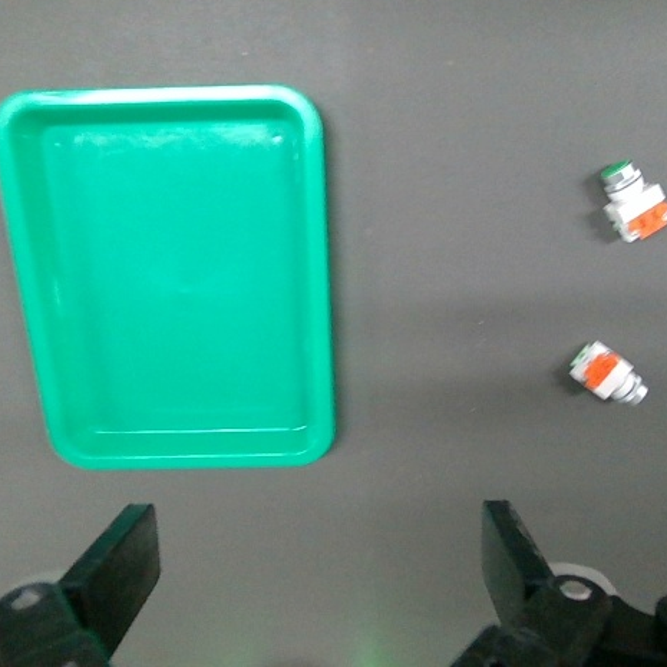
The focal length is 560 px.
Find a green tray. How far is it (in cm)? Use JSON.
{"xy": [167, 218], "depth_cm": 48.3}
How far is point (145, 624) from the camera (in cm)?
60.4
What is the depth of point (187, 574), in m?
0.586
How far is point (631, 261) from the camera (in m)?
0.496
